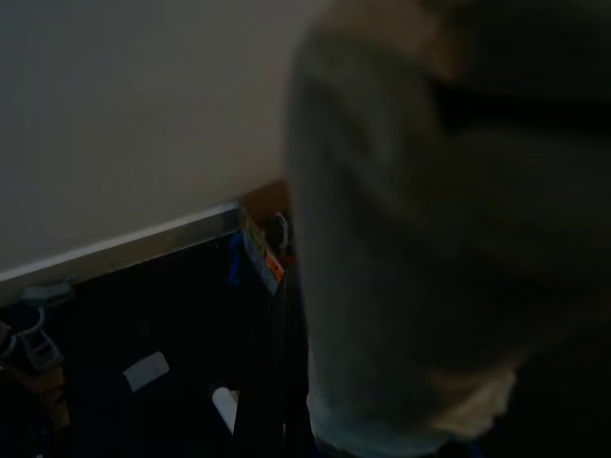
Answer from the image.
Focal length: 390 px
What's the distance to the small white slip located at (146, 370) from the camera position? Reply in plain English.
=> The small white slip located at (146, 370) has a depth from the camera of 67.7 cm.
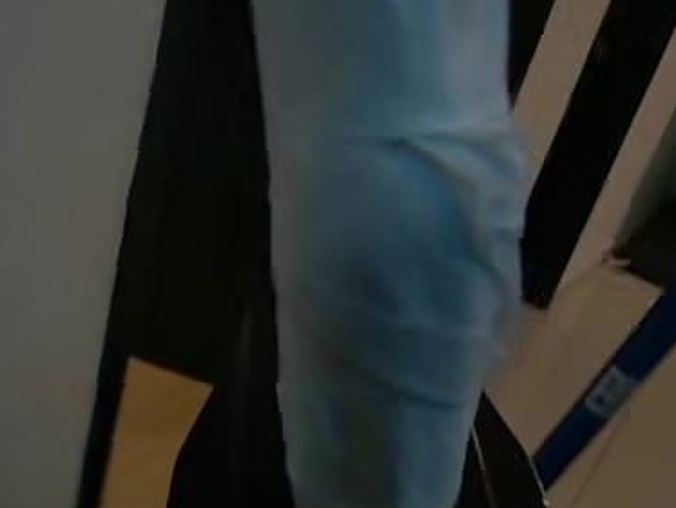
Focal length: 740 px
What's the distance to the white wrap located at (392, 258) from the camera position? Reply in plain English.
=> The white wrap located at (392, 258) has a depth from the camera of 5.6 cm.
